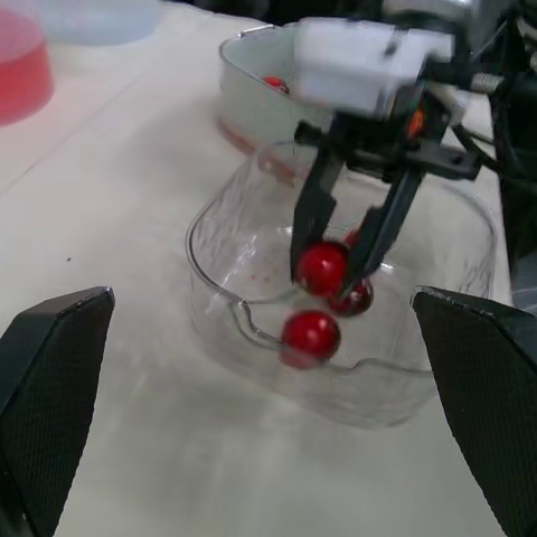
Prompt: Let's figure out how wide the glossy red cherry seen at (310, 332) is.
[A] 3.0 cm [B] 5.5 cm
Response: [A]

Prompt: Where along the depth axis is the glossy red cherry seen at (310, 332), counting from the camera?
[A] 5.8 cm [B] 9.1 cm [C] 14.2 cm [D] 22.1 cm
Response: [D]

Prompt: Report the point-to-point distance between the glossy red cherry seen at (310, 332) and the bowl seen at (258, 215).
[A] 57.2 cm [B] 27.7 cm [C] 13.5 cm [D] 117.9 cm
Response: [C]

